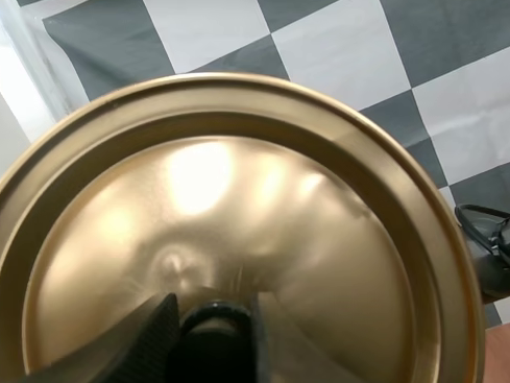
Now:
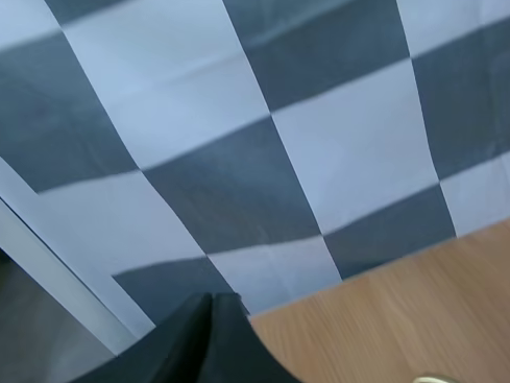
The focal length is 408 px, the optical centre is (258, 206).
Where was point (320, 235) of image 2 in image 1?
hidden
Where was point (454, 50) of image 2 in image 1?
[481, 181]
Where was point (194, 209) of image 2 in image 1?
hidden
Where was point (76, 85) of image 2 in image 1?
hidden
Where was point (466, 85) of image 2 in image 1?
[494, 204]
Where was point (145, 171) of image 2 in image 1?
hidden
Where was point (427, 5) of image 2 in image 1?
[457, 153]
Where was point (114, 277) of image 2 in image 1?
hidden
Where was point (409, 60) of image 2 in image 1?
[448, 187]
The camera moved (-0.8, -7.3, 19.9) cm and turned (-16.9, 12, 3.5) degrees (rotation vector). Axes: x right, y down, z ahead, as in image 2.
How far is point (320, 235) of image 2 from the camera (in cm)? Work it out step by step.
Match in image 1: hidden, so can't triangulate
Estimated depth ≈ 51.3 cm
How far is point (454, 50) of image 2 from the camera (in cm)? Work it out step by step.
Match in image 1: (481, 181)
Lens distortion: small
Without the rotation = (481, 181) rotated by (16.9, -12, -3.5) degrees = (385, 51)
Shift in x = 385 - 454 = -69 px
Pixels from centre = 385 - 258 = 127 px
Depth = (focal length × move right - pixels from centre × move ahead) / shift = (408 × (-0.8) - 127 × 19.9) / (-69) = (-326.4 - 2527.3) / (-69) = -2853.7 / (-69) = 41.4 cm
